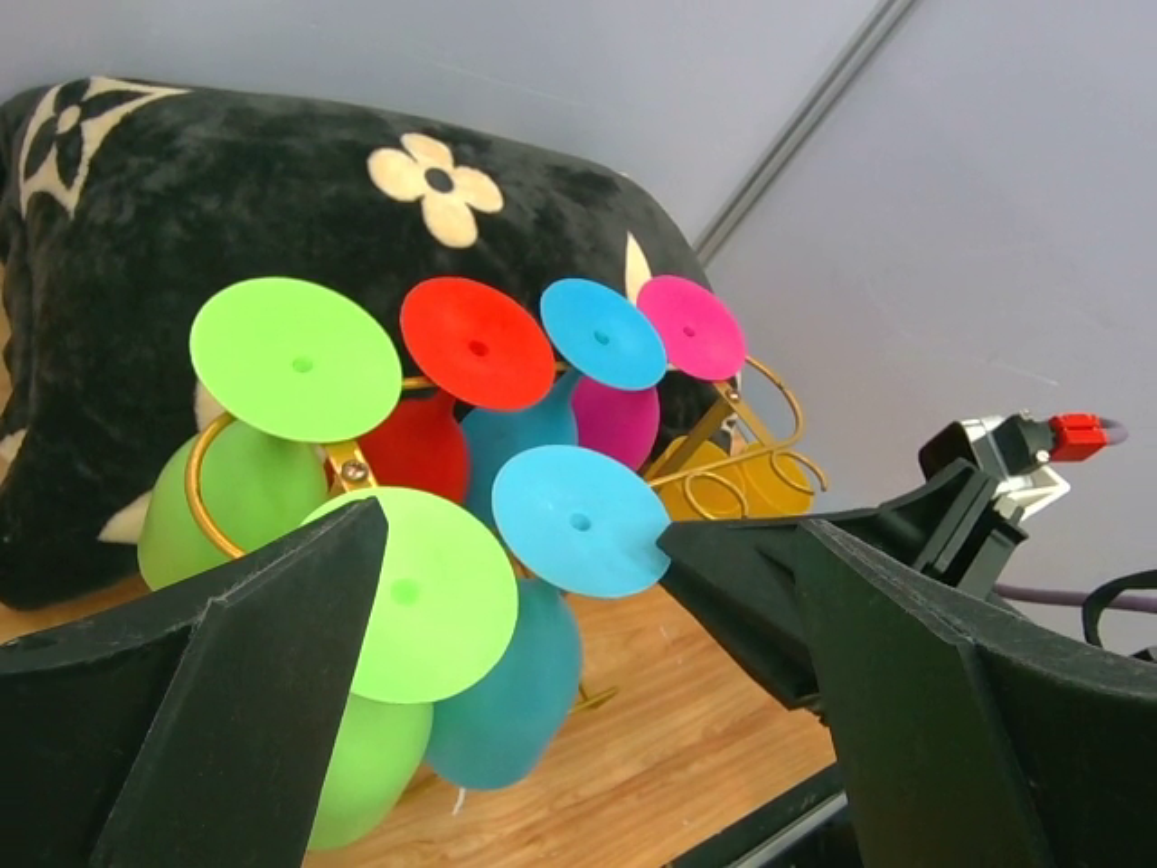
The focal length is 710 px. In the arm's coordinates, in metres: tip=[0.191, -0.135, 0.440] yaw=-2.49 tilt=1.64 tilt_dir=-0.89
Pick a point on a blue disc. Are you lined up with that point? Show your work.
Blue disc: pixel (601, 333)
Spot straight below the gripper: (442, 686)
Error right in the image: about 0.053 m
Error up in the image: about 0.208 m
Image right, in the arm's axes = (cos(yaw), sin(yaw)) = (cos(-2.49), sin(-2.49)) = (-0.795, -0.606)
Image up, in the arm's axes = (-sin(yaw), cos(yaw)) = (0.606, -0.795)
Move = error right * image right + error up * image up = 0.053 * (-0.795, -0.606) + 0.208 * (0.606, -0.795) = (0.084, -0.197) m
Goal = tip + move = (0.191, -0.135) + (0.084, -0.197) = (0.275, -0.332) m
Length of the move = sqrt(0.084^2 + (-0.197)^2) = 0.214 m
Lined up (within 0.02 m)? 0.214 >= 0.02, so no
